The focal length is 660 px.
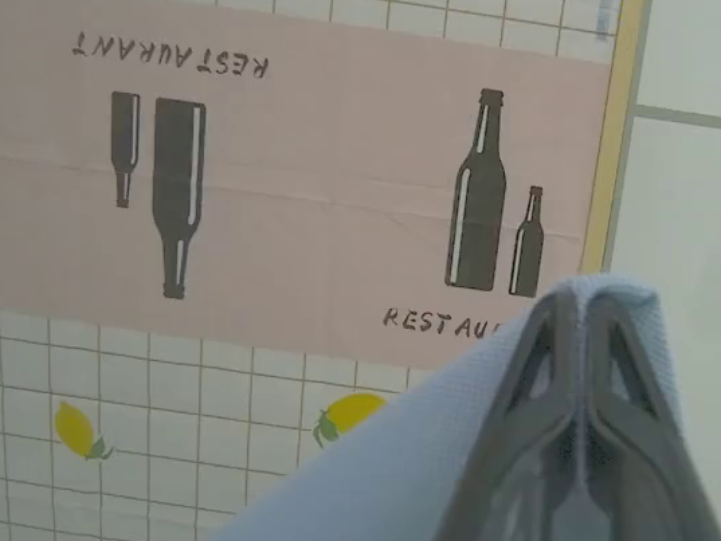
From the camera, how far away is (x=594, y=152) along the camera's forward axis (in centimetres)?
57.1

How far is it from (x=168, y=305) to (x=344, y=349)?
170mm

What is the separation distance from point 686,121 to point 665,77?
0.190 ft

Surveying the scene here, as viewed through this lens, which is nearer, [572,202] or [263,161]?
[572,202]

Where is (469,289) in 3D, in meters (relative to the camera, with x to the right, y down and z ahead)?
(0.101, 0.019, 0.622)

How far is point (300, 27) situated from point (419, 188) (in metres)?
0.175

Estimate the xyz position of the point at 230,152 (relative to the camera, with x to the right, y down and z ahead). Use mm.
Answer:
(-112, -108, 654)

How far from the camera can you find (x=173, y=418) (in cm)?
72.2

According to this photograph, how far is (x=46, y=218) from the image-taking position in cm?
71.0

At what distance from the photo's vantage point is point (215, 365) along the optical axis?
27.52 inches

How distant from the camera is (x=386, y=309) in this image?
25.40 inches

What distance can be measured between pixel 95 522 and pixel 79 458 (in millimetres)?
72

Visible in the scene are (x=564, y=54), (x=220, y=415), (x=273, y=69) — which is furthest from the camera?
(x=220, y=415)

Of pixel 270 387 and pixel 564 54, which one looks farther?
pixel 270 387

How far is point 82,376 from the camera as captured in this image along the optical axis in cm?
73.7

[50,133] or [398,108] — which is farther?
[50,133]

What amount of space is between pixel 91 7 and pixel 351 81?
0.773ft

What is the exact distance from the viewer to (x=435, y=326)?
25.04 inches

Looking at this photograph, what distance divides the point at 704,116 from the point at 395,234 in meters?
0.394

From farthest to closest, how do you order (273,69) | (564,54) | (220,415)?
1. (220,415)
2. (273,69)
3. (564,54)

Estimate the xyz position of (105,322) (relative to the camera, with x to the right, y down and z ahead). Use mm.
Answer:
(-233, 49, 718)

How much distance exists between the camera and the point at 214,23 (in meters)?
0.634

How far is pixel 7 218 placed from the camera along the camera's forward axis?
28.36 inches
